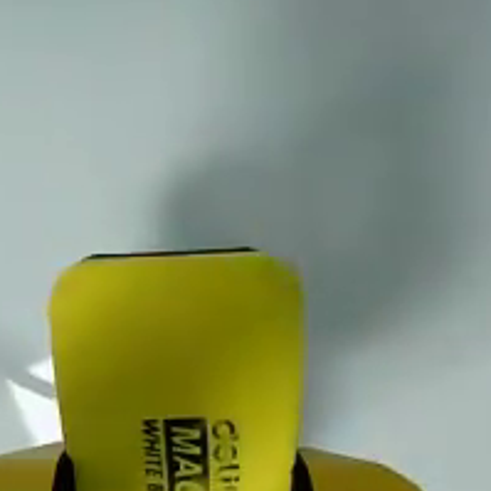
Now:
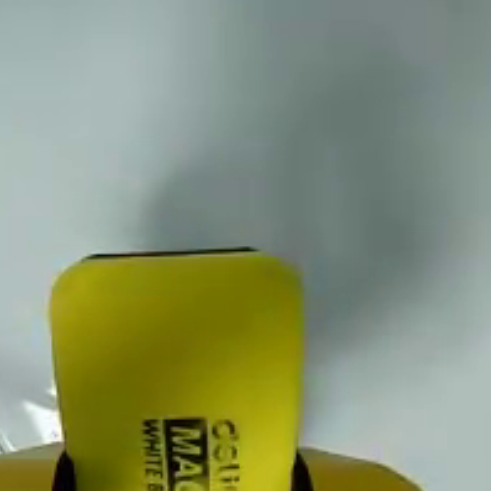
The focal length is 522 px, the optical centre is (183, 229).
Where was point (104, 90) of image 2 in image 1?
[16, 115]
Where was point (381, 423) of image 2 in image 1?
hidden
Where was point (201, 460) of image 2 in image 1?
moved
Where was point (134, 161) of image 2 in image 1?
[36, 187]
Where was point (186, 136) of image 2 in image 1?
[86, 167]
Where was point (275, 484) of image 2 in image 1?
moved
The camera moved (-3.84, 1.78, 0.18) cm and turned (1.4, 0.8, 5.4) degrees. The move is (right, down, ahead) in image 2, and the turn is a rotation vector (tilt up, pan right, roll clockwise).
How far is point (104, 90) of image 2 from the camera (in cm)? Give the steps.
In image 1: (16, 115)
Lens distortion: too large to triangulate
Depth by eye: about 17.5 cm
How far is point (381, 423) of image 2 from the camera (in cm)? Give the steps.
In image 1: hidden, so can't triangulate
Depth by eye: about 16.9 cm
